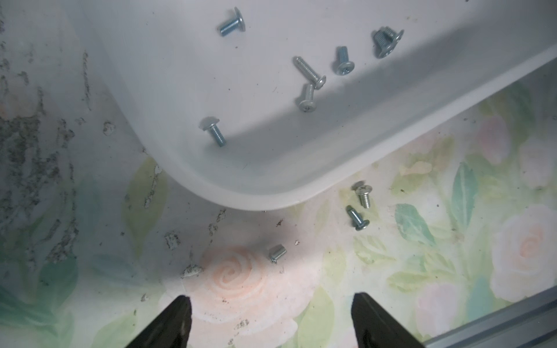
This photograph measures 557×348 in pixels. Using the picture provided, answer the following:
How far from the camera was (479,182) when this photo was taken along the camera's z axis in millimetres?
168

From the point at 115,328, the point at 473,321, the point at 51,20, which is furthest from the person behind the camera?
the point at 473,321

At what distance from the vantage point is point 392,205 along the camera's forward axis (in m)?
0.158

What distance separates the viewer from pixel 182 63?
0.124 m

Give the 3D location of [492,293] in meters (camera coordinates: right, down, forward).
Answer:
(0.208, 0.094, 0.182)

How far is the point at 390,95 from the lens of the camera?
5.72 inches

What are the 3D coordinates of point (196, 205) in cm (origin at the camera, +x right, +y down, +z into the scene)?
(-5.3, 1.3, 13.6)

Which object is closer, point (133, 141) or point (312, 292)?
point (133, 141)

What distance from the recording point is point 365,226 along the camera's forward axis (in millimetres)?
155

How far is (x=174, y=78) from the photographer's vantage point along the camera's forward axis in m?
0.125

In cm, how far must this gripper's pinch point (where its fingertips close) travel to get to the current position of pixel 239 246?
5.4

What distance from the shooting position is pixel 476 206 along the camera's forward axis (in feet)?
0.557

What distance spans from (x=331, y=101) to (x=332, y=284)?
0.432 feet

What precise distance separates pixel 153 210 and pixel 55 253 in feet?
0.213

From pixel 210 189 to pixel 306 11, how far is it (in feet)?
0.440

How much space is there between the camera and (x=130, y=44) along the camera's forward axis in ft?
0.395

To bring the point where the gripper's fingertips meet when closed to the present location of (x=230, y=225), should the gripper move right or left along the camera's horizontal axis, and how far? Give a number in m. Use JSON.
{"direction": "left", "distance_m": 0.030}

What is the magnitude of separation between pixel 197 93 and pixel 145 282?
0.410 ft

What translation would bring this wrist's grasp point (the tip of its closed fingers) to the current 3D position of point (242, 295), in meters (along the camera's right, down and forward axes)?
(-0.022, 0.026, 0.051)

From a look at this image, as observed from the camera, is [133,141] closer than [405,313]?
Yes

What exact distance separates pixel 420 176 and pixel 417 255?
0.209 ft

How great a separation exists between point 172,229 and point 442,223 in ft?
0.711

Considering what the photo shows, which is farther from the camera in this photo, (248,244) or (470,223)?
(470,223)

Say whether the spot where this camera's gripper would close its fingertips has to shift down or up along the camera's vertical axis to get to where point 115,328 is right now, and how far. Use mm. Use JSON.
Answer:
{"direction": "down", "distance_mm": 42}

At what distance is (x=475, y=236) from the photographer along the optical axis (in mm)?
173

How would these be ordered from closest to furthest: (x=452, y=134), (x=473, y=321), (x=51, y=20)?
1. (x=51, y=20)
2. (x=452, y=134)
3. (x=473, y=321)

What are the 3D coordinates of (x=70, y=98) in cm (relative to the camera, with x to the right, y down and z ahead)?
(-12.4, -5.0, 11.9)
